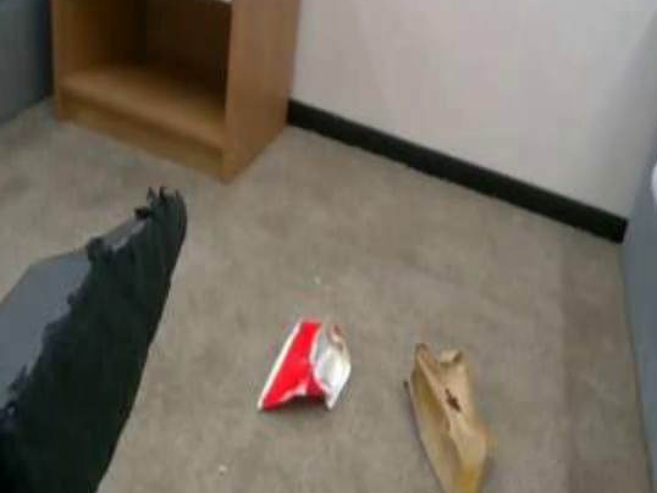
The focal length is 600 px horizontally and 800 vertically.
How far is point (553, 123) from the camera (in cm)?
132.7
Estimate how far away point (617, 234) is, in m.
1.352
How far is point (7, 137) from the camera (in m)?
1.138
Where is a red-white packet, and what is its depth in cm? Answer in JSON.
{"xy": [307, 366], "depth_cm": 82.6}
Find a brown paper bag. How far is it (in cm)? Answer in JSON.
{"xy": [451, 425], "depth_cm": 76.0}
